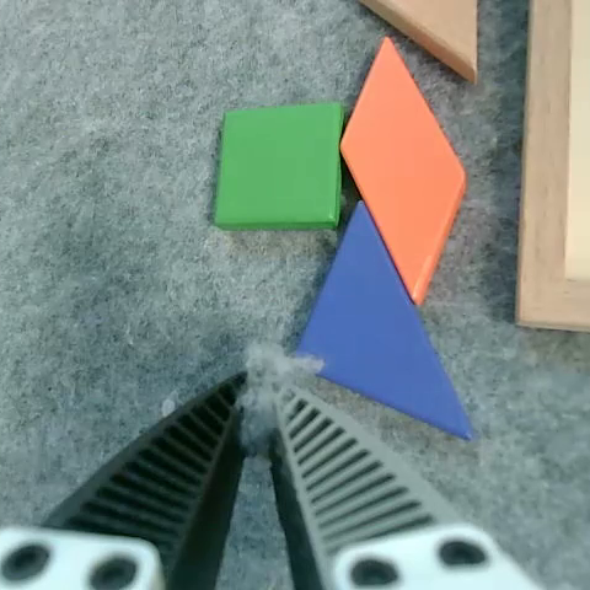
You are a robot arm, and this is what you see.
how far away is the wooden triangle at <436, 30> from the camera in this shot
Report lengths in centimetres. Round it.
I'd say 15 centimetres.
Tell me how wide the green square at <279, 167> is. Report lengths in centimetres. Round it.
I'd estimate 4 centimetres.
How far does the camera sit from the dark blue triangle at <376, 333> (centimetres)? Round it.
14 centimetres from the camera.
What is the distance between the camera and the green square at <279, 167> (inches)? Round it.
Estimated at 6 inches.
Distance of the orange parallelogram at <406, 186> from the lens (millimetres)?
Roughly 143 millimetres.
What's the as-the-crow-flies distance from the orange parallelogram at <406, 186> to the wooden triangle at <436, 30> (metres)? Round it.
Looks like 0.04 metres.
